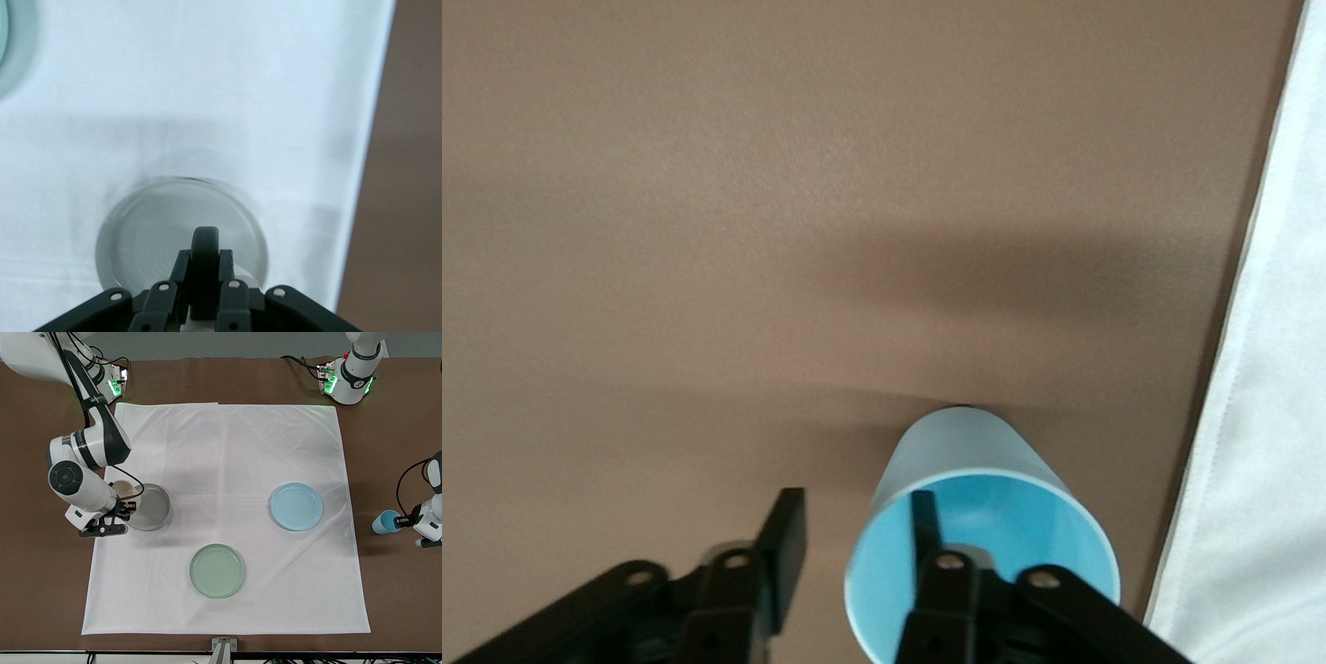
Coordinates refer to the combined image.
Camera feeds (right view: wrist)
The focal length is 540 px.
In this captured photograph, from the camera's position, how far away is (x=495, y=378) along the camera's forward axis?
9.06 inches

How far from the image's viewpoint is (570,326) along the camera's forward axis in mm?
224

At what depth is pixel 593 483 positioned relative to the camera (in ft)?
0.78

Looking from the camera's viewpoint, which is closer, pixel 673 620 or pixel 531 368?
pixel 673 620

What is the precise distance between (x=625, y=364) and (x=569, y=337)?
0.085 feet

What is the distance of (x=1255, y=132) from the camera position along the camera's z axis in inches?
7.81

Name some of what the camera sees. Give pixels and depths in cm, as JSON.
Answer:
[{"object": "cup", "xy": [973, 456], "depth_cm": 15.4}]

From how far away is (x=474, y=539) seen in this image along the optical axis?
0.24m

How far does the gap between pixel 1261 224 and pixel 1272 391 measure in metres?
0.07

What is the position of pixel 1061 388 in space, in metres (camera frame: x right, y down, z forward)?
(0.071, 0.021, 0.220)

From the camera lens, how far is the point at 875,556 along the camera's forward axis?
16.7cm

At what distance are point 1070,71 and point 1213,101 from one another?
5.5 centimetres

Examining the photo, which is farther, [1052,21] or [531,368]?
[531,368]

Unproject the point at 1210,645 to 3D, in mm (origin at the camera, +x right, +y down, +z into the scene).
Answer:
(145, 138, 239)

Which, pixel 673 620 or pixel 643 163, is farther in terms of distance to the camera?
pixel 643 163

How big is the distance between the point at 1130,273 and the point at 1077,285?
2.1 centimetres

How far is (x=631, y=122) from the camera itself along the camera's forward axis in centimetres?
20.7

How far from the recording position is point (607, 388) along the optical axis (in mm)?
229
